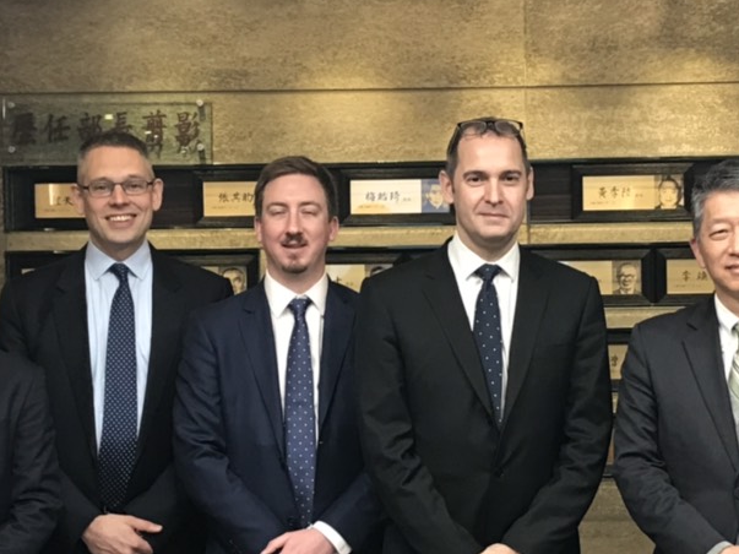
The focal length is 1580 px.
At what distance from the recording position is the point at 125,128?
614cm

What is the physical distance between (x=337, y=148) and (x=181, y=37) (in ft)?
2.44

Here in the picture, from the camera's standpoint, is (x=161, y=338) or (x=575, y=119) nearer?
(x=161, y=338)

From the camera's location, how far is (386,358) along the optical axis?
11.6 feet

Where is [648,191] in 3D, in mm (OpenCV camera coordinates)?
(1091, -332, 6148)

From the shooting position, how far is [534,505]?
137 inches

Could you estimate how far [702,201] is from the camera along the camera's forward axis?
3472 millimetres

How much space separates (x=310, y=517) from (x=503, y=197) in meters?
0.86

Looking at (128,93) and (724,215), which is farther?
(128,93)

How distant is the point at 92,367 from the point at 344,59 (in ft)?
8.35

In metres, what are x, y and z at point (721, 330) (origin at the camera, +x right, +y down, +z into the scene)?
(0.78, 0.12, 3.47)

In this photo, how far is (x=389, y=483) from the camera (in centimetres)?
347

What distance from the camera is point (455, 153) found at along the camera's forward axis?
365 cm

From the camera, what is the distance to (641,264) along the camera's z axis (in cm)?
622

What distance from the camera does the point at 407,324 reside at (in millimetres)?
3565

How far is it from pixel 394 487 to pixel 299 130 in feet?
9.56

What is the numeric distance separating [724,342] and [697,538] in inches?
17.9

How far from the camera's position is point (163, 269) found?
406cm

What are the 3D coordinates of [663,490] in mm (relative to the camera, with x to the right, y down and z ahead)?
(631, 459, 3373)

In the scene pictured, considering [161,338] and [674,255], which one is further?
[674,255]

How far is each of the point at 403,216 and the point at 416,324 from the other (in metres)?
2.66
